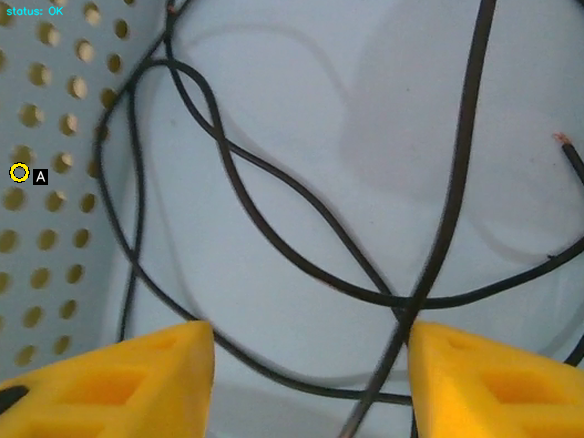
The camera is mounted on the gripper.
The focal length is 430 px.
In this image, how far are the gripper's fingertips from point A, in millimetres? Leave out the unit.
123
